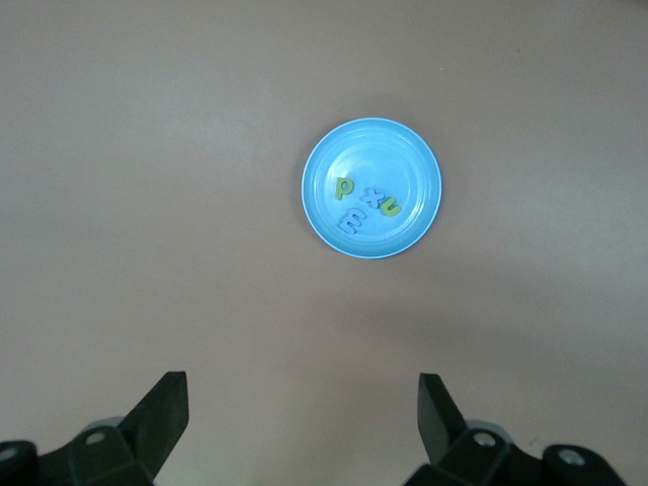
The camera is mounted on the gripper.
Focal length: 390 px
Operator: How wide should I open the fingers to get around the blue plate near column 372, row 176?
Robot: 20 centimeters
